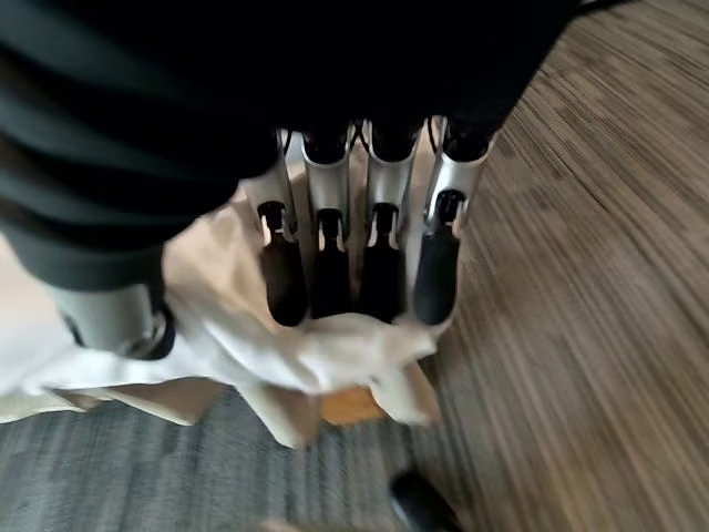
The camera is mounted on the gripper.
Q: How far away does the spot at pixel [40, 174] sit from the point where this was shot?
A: Its depth is about 7.3 centimeters.
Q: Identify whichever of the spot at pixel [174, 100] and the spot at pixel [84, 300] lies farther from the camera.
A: The farther one is the spot at pixel [84, 300].
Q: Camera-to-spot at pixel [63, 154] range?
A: Somewhere near 6.9 centimeters.
